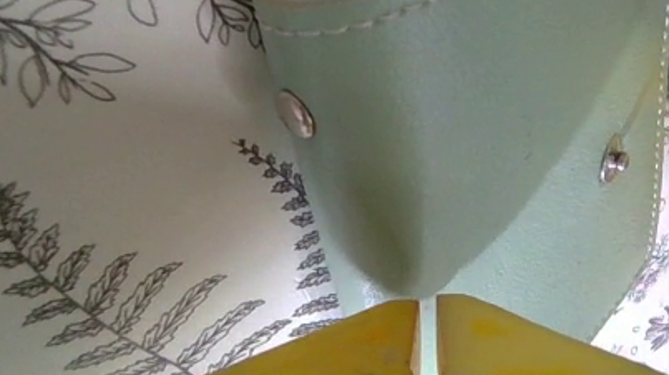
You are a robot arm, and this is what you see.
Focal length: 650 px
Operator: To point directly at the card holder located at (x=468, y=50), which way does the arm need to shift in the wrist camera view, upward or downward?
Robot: Up
